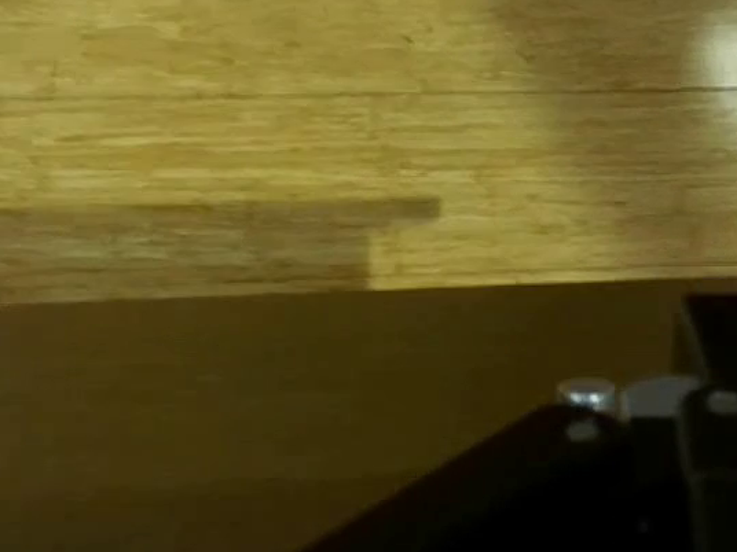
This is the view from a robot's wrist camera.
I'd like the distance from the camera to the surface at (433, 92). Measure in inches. Around 29.2 inches
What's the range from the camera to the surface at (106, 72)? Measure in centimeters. Around 74.6 centimeters
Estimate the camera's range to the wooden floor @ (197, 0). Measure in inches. Around 28.8 inches
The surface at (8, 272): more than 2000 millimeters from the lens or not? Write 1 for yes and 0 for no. 0
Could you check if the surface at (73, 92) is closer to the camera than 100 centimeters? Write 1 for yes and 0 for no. 1
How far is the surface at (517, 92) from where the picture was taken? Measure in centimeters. Around 73.8 centimeters
